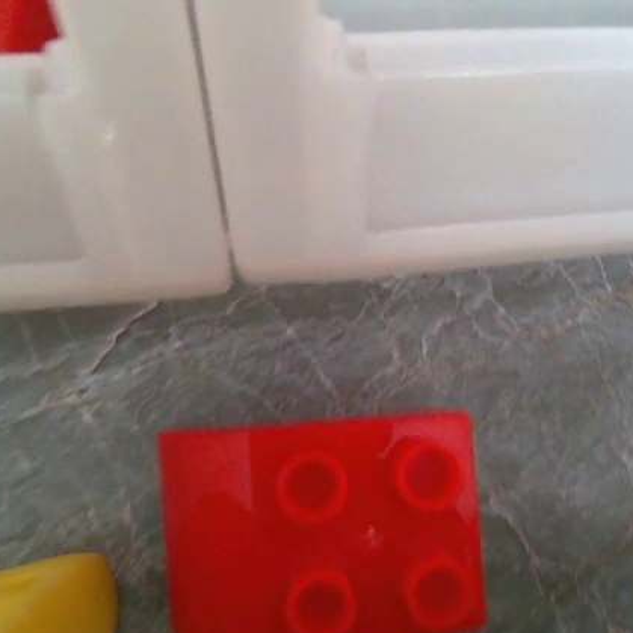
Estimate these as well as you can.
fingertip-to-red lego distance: 1.8 cm
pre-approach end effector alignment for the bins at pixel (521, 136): right 1.6 cm; up 6.6 cm
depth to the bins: 6.5 cm
